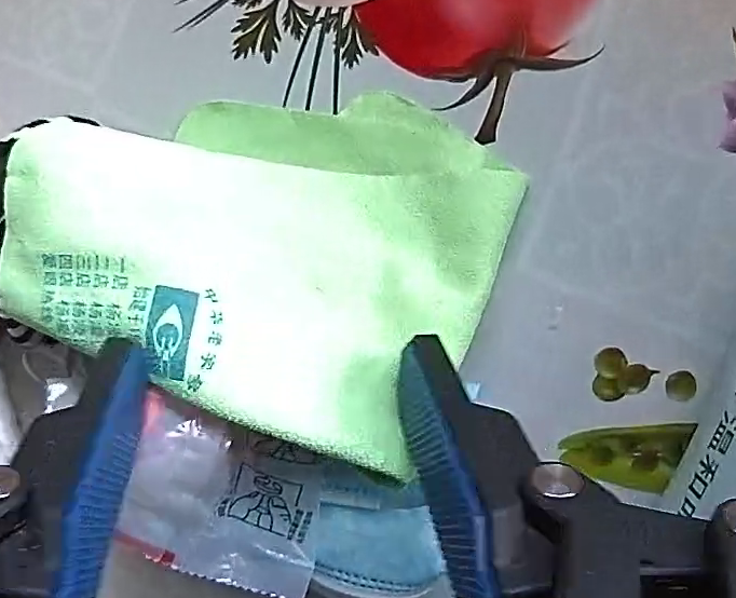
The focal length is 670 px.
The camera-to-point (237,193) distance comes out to 13.5 centimeters.
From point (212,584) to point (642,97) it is 16.7 centimeters.
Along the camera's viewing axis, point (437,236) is 13.5 centimeters out.
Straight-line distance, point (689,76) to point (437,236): 7.3 centimeters.
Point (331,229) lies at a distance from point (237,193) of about 2.2 centimeters.
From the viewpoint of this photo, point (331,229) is 13.2 centimeters away.
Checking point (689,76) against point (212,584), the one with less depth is point (689,76).
